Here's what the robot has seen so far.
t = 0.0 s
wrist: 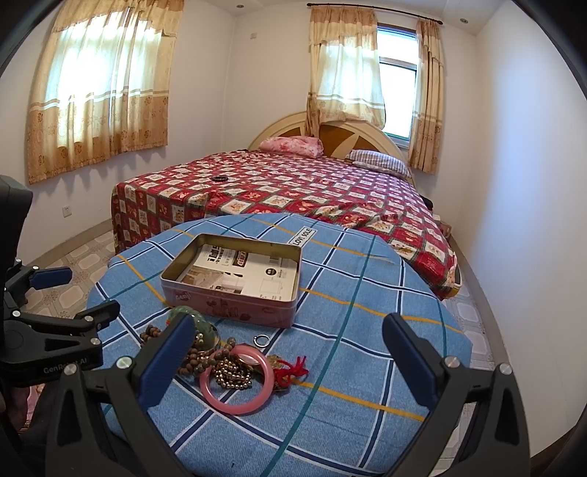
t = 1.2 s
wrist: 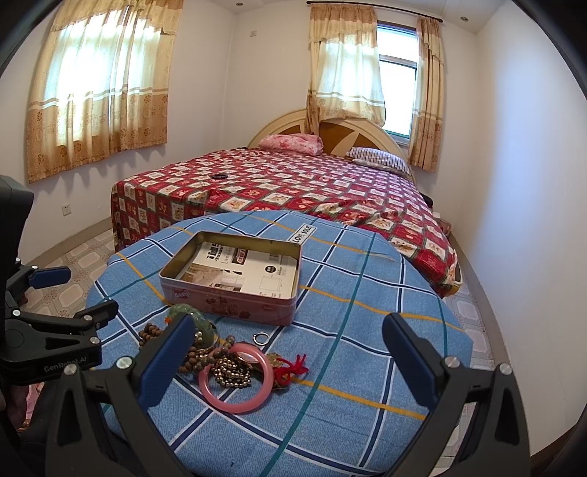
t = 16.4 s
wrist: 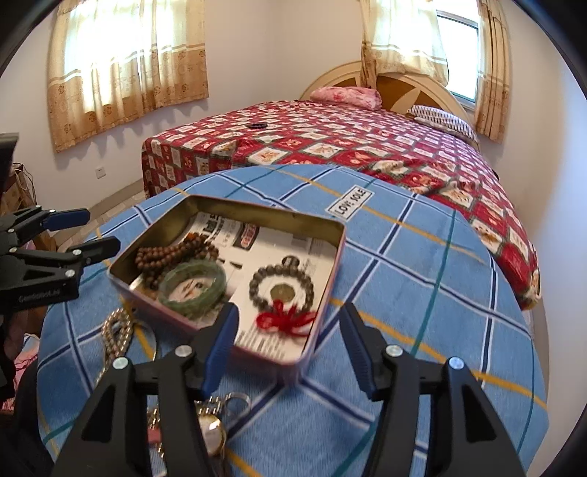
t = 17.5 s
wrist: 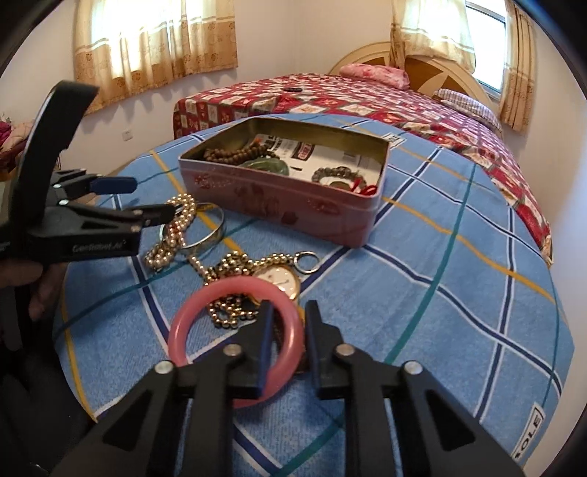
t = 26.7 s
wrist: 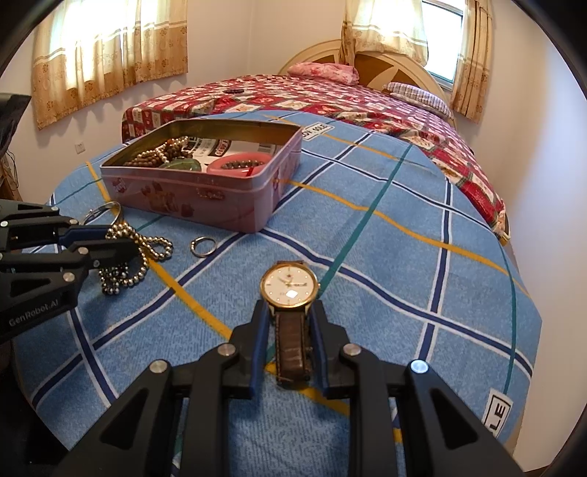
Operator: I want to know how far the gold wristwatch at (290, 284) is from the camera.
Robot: I'd estimate 131mm.
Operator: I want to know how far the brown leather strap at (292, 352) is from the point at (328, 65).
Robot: Around 2227mm.
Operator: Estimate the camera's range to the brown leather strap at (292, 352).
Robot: About 98mm.
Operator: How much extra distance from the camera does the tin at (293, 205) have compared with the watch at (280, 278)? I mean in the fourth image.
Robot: Approximately 27mm.
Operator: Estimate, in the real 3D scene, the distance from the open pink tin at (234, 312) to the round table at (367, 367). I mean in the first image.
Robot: I get 185mm.
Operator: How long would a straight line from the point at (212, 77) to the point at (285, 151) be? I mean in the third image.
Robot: Looks like 2012mm.
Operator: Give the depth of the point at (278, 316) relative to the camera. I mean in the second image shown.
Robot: Roughly 283mm.
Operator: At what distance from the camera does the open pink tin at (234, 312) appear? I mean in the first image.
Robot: About 289mm.
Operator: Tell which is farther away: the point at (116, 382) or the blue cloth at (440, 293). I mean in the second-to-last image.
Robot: I think the blue cloth at (440, 293).
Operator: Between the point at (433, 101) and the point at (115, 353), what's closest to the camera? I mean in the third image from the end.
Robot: The point at (115, 353) is closer to the camera.
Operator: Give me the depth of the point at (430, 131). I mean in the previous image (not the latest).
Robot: Around 418mm.
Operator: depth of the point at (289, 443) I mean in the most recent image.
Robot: The camera is 72mm from the point at (289, 443).
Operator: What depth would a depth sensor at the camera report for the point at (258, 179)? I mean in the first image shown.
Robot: I'd say 1030mm.
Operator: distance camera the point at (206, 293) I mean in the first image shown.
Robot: 281mm, roughly.
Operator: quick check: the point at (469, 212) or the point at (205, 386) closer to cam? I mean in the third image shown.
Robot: The nearer one is the point at (205, 386).
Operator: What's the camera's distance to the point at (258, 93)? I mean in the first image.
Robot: Somewhere near 2267mm.
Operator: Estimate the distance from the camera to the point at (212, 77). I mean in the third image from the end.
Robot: Estimated at 1662mm.
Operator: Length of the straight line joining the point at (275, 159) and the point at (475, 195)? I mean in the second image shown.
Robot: They're about 1972mm apart.
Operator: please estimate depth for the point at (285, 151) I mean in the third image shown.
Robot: The camera is 525mm from the point at (285, 151).
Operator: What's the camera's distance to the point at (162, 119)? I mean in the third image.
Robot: 1545mm or so.
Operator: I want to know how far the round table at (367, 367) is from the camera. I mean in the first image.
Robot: Looks like 233mm.
